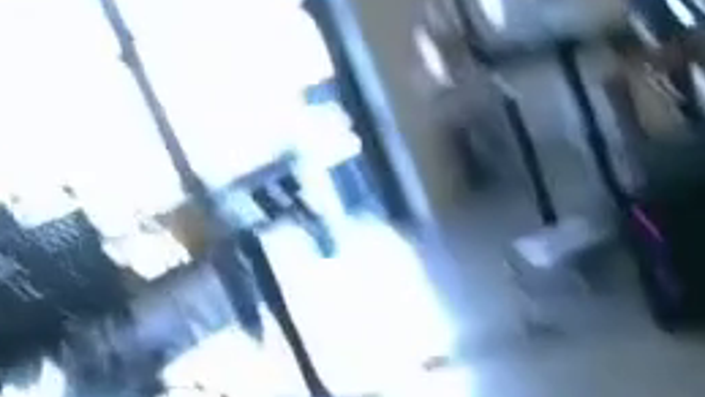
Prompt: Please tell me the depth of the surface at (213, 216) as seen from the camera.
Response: Roughly 327.4 centimeters

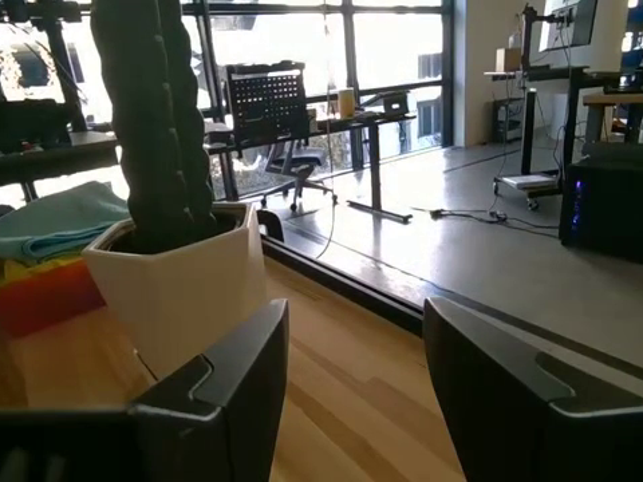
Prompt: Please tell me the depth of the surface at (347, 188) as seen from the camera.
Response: Roughly 382.1 centimeters

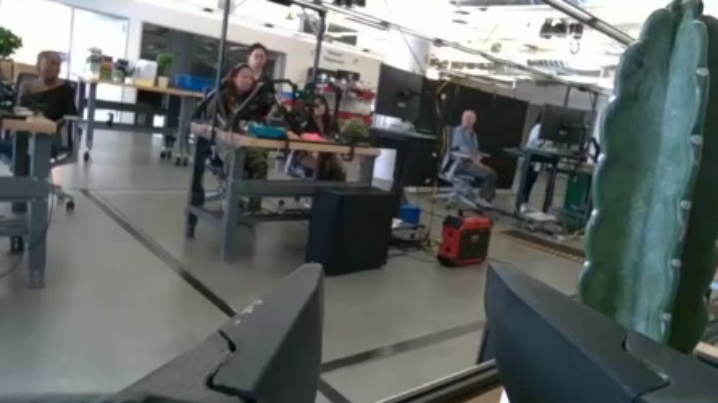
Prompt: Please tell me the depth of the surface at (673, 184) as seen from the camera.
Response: Roughly 26.0 centimeters

